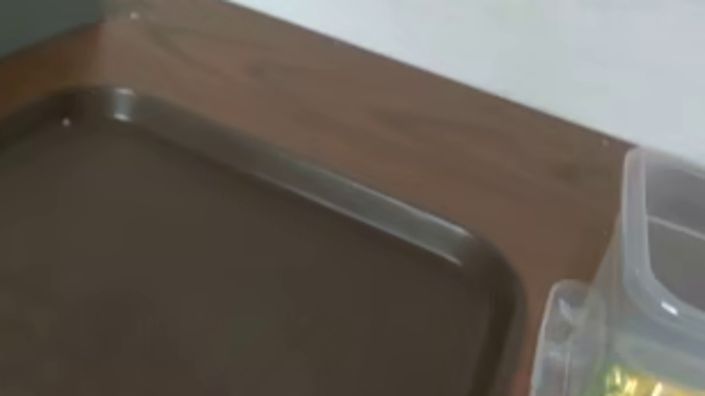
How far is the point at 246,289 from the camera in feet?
1.163

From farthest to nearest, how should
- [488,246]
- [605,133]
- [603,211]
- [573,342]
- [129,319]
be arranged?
[605,133], [603,211], [488,246], [573,342], [129,319]

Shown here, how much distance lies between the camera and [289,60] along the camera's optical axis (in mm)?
576

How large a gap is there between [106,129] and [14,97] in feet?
0.213

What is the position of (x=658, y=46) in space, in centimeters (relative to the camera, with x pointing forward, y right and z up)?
(55.2, 23.0, 11.4)

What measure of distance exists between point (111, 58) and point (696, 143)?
44.6 centimetres

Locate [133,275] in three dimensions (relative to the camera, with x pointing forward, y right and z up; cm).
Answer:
(34.4, -10.1, -3.5)

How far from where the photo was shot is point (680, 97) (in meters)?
0.564

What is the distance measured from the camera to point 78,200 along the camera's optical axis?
37.7cm

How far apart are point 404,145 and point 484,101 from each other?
0.117 metres

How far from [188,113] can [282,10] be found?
22.1cm

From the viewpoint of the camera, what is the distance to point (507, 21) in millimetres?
580

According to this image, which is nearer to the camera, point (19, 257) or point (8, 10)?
point (19, 257)

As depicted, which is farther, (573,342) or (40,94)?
(40,94)

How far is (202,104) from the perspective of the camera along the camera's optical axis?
491mm

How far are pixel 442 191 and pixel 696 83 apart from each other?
23.5cm

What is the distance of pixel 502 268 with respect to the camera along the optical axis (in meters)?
0.404

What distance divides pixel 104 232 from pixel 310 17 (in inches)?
13.08

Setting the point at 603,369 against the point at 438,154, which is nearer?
the point at 603,369

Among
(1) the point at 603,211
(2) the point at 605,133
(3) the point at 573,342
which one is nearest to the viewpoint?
(3) the point at 573,342

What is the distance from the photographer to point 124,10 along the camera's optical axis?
58.4 cm

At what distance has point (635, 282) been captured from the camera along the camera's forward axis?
25.9cm

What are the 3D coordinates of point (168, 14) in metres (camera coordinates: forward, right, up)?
(0.595, -0.151, 0.150)
